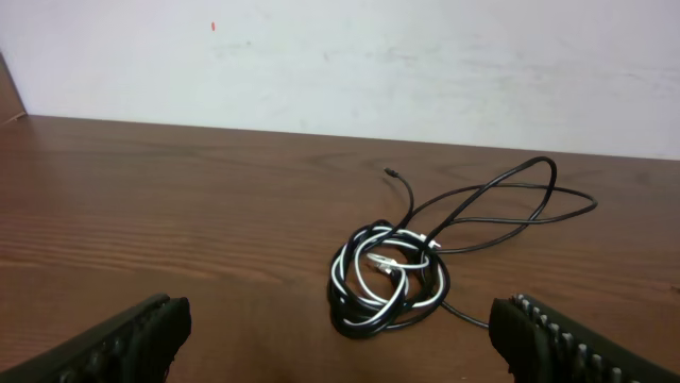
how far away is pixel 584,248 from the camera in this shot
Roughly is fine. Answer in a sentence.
The distance from the camera to pixel 584,248 is 39 cm.
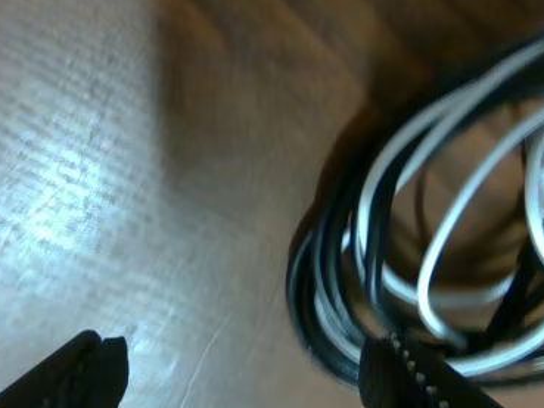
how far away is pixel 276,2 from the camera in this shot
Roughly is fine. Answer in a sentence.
The distance from the camera to pixel 276,2 is 12 cm.
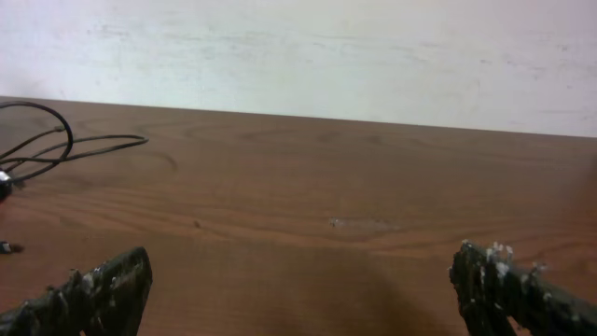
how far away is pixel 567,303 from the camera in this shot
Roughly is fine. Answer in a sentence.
The distance from the camera to pixel 567,303 is 6 cm.
